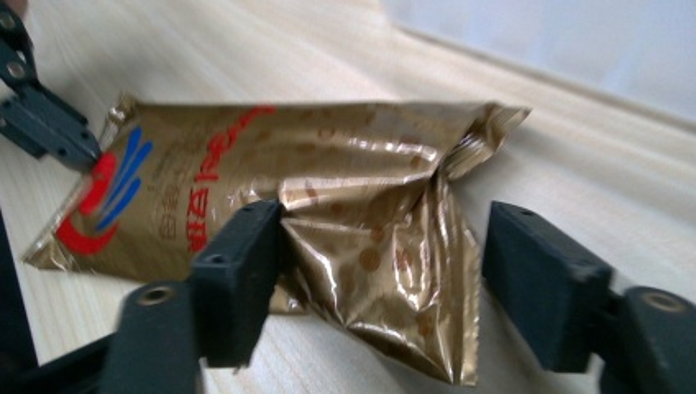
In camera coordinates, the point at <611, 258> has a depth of 10.0 cm.
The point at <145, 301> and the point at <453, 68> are 13.6 cm apart.
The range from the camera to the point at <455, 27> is 13.5 cm.
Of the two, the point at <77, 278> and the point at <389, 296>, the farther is the point at <77, 278>.
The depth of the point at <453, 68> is 14.6 cm.
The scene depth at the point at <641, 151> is 10.9 cm.
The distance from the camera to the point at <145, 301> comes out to 6.1 cm.
